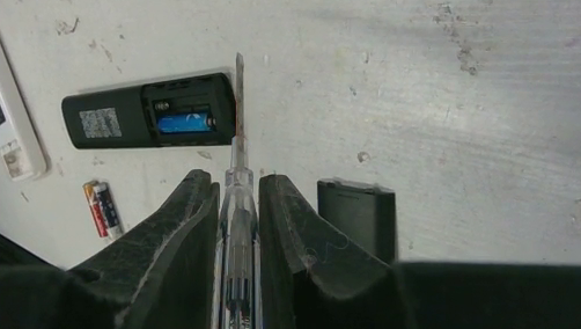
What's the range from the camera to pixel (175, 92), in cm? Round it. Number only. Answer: 28
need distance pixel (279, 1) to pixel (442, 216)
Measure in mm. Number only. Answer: 121
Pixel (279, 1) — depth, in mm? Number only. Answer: 233
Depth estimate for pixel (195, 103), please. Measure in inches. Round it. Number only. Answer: 11
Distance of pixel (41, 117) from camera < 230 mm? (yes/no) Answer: No
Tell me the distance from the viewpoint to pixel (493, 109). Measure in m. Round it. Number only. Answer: 0.20
